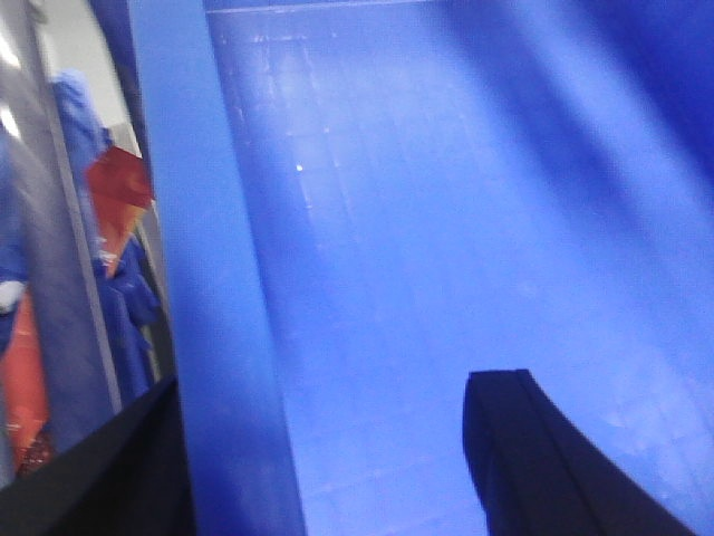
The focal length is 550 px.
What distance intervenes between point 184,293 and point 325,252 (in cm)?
15.2

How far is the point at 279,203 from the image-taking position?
0.28 m

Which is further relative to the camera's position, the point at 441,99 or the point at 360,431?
the point at 441,99

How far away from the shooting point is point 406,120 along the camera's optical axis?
309 mm

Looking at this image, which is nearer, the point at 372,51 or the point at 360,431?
the point at 360,431

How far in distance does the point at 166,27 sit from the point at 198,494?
0.13m

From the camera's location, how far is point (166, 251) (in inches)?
5.03

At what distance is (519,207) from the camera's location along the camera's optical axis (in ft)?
0.98

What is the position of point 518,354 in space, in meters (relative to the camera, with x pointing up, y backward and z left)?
(-0.052, -0.260, -0.081)

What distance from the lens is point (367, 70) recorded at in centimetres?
32.1

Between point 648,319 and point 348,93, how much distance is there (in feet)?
0.65

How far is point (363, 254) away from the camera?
0.887 ft

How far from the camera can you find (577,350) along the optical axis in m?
0.27

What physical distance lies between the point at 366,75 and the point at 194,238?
0.22 meters

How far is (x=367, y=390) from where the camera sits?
0.802 ft

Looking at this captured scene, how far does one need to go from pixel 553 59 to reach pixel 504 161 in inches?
3.65

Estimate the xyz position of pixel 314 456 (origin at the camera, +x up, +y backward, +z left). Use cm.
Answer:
(-9.0, -23.5, 1.3)

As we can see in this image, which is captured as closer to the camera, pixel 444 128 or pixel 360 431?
pixel 360 431

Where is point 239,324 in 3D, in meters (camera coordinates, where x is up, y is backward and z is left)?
(-0.017, -0.118, 0.023)

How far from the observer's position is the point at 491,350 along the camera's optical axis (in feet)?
0.86

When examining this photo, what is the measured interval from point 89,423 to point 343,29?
0.844 feet
